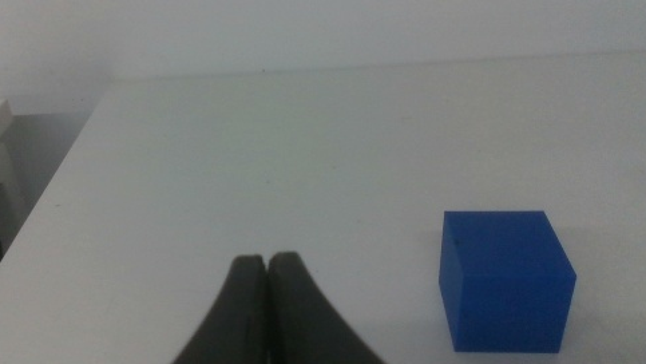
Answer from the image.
<question>Distance of the blue cube from the lens?</question>
<answer>27.9 cm.</answer>
<question>Does the blue cube fit in 20 cm of space side to side?</question>
<answer>Yes.</answer>
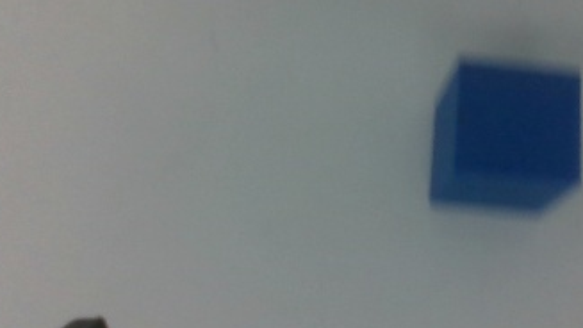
<question>Distance of the blue cube from the lens?</question>
<answer>30.8 cm.</answer>
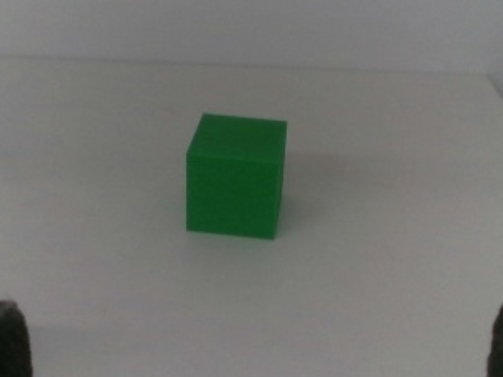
<question>Distance of the green cube from the lens?</question>
<answer>41.2 cm.</answer>
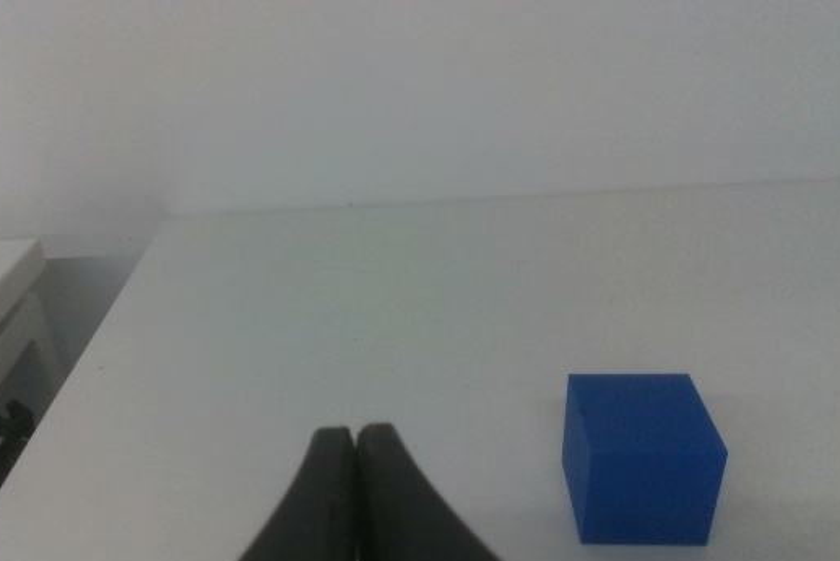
<question>Distance of the blue cube from the lens?</question>
<answer>28.0 cm.</answer>
